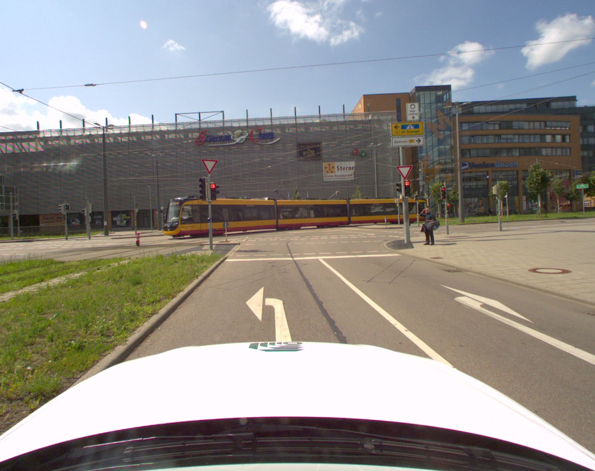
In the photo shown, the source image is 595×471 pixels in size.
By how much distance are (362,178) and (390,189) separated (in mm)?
6204

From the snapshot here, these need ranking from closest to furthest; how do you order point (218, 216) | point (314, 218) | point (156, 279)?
point (156, 279)
point (218, 216)
point (314, 218)

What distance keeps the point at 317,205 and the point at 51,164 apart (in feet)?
216

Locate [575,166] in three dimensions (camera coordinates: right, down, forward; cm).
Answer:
(6738, -1672, 8480)

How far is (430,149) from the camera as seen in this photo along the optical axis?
76.1 m

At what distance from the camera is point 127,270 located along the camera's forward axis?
30.8 ft

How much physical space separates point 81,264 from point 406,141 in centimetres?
1561

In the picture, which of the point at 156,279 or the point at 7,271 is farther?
the point at 7,271

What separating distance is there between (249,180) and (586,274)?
66462 millimetres

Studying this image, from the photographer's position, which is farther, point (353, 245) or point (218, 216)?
point (218, 216)

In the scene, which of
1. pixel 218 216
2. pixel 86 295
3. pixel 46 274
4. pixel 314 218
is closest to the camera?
pixel 86 295

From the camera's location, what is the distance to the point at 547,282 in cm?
729

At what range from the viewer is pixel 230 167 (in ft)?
231

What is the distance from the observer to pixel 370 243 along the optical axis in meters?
18.4

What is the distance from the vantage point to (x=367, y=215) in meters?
42.7

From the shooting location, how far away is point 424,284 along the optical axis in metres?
7.52

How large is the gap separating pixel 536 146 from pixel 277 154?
6155cm

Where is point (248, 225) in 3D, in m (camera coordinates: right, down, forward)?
(-4.89, -1.01, 31.90)

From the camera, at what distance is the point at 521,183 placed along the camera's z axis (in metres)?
81.0

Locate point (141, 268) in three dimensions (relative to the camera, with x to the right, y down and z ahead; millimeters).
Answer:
(-4371, 890, 8860)

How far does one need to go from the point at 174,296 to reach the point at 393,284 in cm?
466

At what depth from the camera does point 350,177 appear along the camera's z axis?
7159 centimetres
